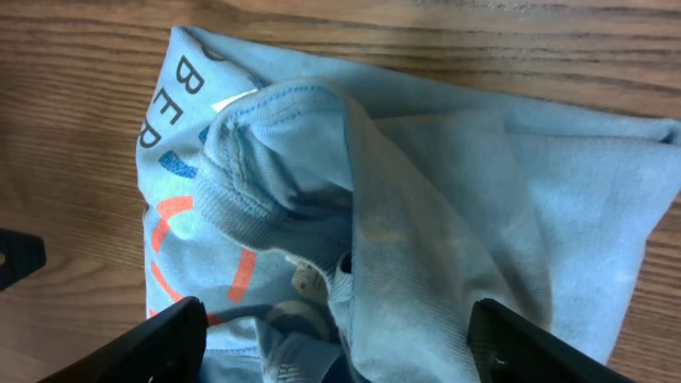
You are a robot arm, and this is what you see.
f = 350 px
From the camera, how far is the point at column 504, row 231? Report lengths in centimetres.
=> Its depth is about 11.5 centimetres.
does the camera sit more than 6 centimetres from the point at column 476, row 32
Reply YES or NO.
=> YES
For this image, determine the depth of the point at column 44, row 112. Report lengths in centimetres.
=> Estimated at 20.3 centimetres.
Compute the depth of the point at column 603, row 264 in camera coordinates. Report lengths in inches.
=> 4.6 inches, roughly.
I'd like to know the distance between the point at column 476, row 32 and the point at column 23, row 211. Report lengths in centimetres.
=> About 30.1 centimetres, straight-line.
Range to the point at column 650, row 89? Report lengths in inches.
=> 4.6 inches or so.
